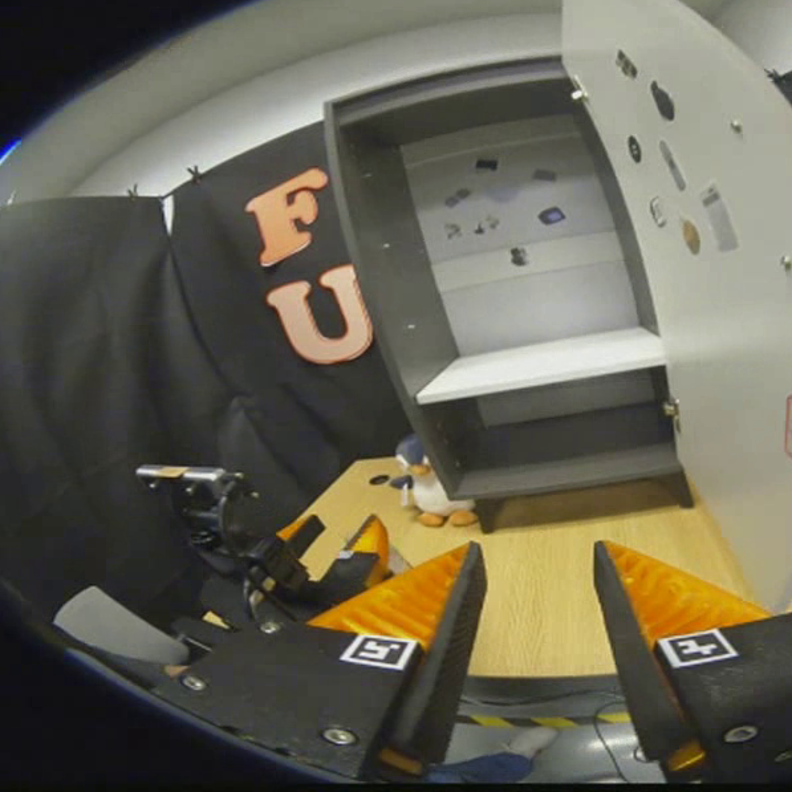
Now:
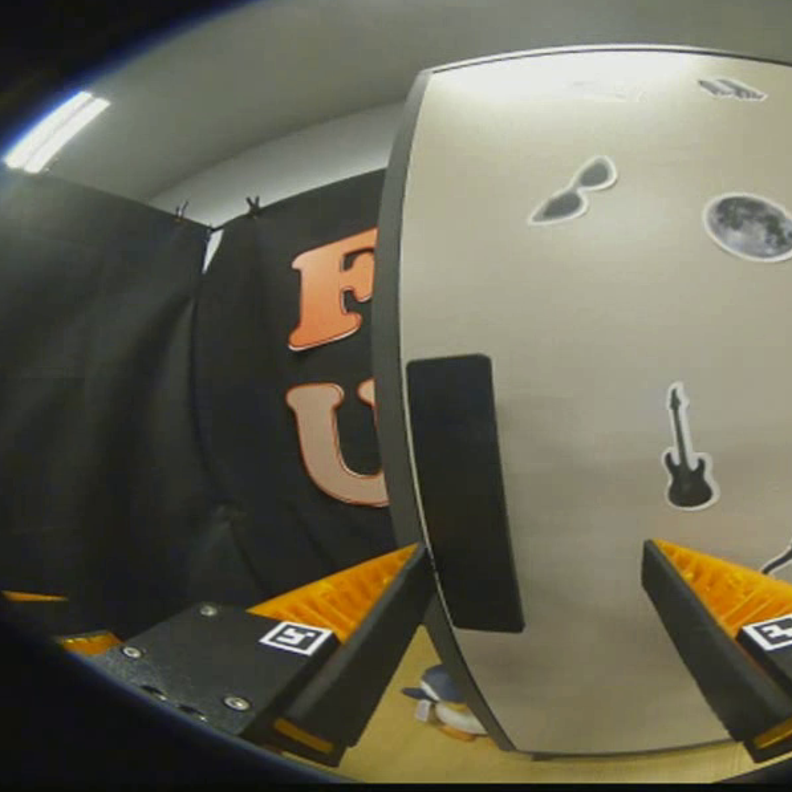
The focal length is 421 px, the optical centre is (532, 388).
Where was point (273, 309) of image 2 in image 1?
[240, 243]
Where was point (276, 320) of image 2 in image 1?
[244, 250]
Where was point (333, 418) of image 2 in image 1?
[305, 304]
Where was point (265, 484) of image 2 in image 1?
[262, 385]
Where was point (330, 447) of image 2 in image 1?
[308, 326]
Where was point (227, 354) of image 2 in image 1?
[198, 288]
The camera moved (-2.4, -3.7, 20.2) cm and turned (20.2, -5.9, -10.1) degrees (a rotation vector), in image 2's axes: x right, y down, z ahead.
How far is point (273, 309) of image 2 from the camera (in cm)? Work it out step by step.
Match in image 1: (240, 243)
Lens distortion: too large to triangulate
Estimated depth: about 100.7 cm
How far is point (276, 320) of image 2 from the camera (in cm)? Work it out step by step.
Match in image 1: (244, 250)
Lens distortion: too large to triangulate
Estimated depth: about 100.2 cm
